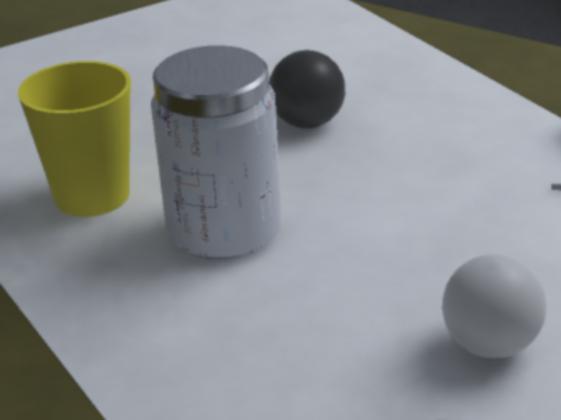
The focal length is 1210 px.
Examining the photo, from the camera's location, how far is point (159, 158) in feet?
2.400

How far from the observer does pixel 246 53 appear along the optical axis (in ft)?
2.397

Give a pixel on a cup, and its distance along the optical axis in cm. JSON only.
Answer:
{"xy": [81, 137], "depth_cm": 75.9}

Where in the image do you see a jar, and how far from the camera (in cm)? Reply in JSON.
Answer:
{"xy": [217, 151], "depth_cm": 70.4}

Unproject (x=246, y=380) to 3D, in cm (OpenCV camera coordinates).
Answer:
(-1.9, 9.3, 65.8)

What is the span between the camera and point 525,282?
634 millimetres

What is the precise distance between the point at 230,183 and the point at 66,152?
4.67 inches

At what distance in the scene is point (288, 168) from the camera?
841mm

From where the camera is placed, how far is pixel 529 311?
2.070 ft

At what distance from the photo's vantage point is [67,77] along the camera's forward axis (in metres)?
0.806

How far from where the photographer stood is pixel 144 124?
2.959 ft

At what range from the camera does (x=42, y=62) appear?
0.999 m

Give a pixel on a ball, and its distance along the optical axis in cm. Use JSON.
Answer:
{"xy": [494, 306], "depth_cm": 62.7}

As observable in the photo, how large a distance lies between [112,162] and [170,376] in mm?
176

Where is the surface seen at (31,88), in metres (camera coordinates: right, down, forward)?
(-0.161, -0.079, 0.788)
